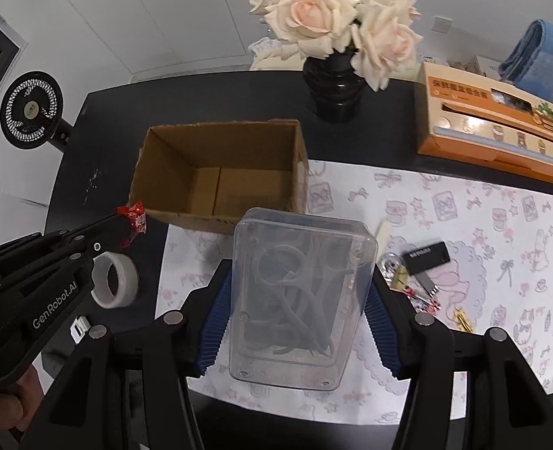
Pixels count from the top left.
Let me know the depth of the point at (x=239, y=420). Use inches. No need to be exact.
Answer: 13 in
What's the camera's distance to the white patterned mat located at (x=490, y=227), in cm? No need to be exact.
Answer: 29 cm
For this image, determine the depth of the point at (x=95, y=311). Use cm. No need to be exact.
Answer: 40 cm
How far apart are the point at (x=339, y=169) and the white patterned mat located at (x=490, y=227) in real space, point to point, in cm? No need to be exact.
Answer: 24 cm
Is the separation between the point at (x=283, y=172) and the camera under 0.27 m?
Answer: nope
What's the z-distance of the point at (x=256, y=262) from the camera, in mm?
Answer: 106 mm
